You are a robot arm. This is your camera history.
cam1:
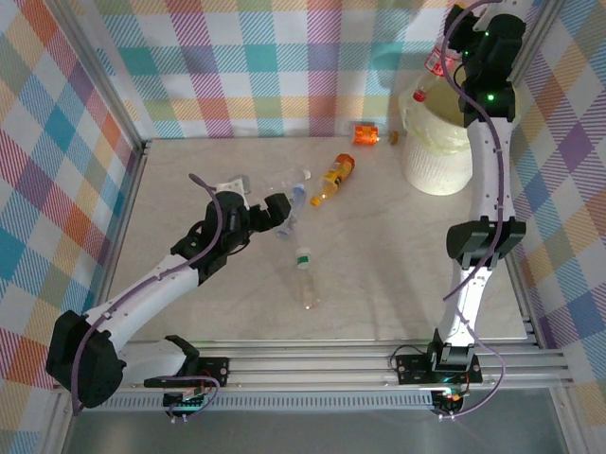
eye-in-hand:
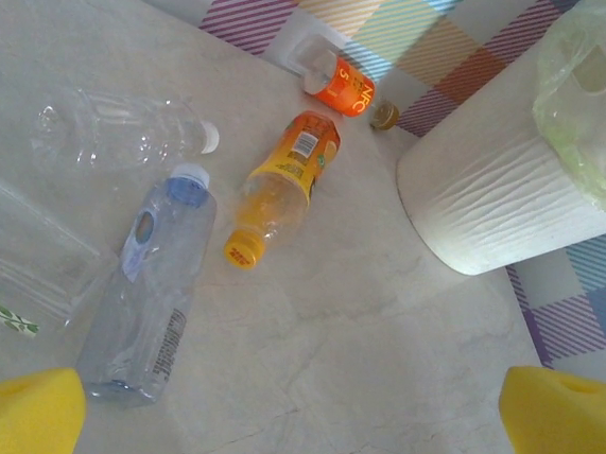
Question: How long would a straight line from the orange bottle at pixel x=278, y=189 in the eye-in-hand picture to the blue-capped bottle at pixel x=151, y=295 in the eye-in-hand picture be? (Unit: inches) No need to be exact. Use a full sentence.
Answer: The vector from the orange bottle at pixel x=278, y=189 in the eye-in-hand picture to the blue-capped bottle at pixel x=151, y=295 in the eye-in-hand picture has a length of 6 inches.

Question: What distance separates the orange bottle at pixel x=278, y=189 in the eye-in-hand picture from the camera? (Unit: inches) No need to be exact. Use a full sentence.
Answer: The camera sees the orange bottle at pixel x=278, y=189 in the eye-in-hand picture at a depth of 15 inches.

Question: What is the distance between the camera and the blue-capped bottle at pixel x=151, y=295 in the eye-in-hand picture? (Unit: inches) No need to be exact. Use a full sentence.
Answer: The z-distance from the camera to the blue-capped bottle at pixel x=151, y=295 in the eye-in-hand picture is 10 inches.

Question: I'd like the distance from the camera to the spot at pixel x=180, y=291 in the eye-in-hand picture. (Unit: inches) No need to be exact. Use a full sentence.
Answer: The depth of the spot at pixel x=180, y=291 in the eye-in-hand picture is 11 inches.

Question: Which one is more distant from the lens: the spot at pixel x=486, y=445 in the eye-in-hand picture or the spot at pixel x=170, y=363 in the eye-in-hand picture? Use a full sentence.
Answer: Between the spot at pixel x=486, y=445 in the eye-in-hand picture and the spot at pixel x=170, y=363 in the eye-in-hand picture, the greater distance from the camera belongs to the spot at pixel x=486, y=445 in the eye-in-hand picture.

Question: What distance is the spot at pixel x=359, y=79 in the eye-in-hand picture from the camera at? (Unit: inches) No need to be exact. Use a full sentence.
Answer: The estimated depth of the spot at pixel x=359, y=79 in the eye-in-hand picture from the camera is 22 inches.

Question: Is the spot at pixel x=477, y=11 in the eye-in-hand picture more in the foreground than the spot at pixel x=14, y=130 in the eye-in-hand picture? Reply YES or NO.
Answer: NO

